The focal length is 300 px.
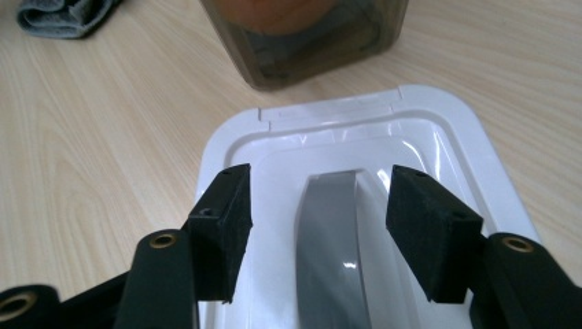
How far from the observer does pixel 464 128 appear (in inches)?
6.77

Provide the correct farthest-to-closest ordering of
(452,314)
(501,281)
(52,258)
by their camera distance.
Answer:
(52,258) → (452,314) → (501,281)

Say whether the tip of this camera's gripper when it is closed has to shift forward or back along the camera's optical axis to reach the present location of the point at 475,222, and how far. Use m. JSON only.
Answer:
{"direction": "back", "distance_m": 0.044}

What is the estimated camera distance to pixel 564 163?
0.16 m

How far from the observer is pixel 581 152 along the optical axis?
0.528ft

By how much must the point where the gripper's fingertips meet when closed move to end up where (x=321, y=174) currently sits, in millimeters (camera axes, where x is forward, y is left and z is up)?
(62, -9, 1)

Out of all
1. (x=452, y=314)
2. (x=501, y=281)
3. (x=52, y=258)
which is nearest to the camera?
(x=501, y=281)

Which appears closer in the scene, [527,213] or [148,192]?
[527,213]

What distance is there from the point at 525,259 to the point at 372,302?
0.10 m

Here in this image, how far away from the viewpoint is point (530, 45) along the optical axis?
20.4cm

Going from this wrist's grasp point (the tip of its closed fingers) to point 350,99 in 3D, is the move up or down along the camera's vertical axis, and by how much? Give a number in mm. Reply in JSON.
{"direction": "up", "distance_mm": 52}

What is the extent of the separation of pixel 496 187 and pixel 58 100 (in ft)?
1.13

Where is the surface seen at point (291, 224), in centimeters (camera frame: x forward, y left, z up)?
(16.9, 0.0, -3.4)

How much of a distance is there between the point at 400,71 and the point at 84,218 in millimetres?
239

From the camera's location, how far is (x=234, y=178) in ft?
0.30

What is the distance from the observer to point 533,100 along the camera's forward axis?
0.597 feet

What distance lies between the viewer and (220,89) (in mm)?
236

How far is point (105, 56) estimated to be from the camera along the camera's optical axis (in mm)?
291

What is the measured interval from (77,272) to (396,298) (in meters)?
0.18

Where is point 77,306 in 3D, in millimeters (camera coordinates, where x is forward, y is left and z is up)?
(59, 43, -28)

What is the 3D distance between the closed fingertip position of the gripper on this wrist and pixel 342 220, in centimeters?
3.5

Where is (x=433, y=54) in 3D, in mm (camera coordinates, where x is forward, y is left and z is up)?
(216, -103, 80)

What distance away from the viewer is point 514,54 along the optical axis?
0.666ft

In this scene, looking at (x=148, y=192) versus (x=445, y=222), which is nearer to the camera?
(x=445, y=222)

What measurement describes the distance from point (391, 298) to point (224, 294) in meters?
0.10

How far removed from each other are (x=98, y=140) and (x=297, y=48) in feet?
0.56

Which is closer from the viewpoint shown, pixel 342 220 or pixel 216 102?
pixel 342 220
